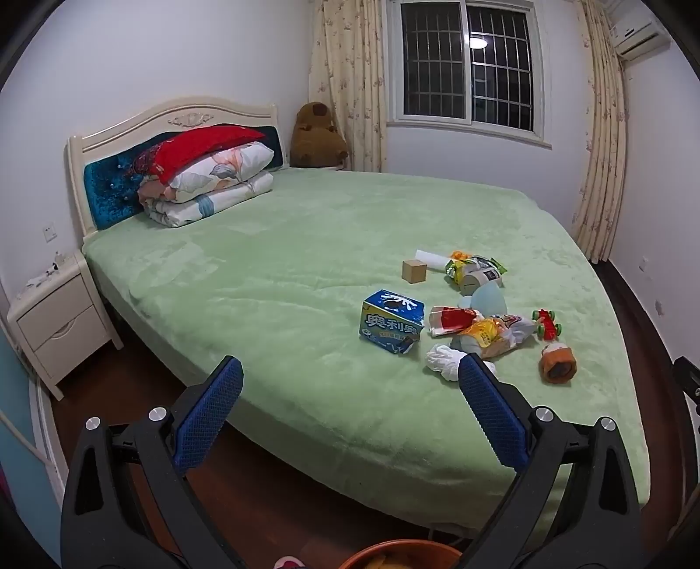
Between point x=279, y=430 and point x=424, y=169, the lens is nearest to point x=279, y=430.
The distance of point x=249, y=405 from point x=393, y=83 is about 2.73m.
The estimated depth of point x=376, y=211 from the camera is 0.94m.
Of point x=249, y=405 and point x=393, y=83, the shallower in depth is point x=249, y=405.
Point x=489, y=196 is at a depth of 1.22m.
The estimated depth of point x=321, y=95 from the camera is 2.22m.
The Euclidean distance from point x=321, y=95 to point x=489, y=196 measures 2.05m.
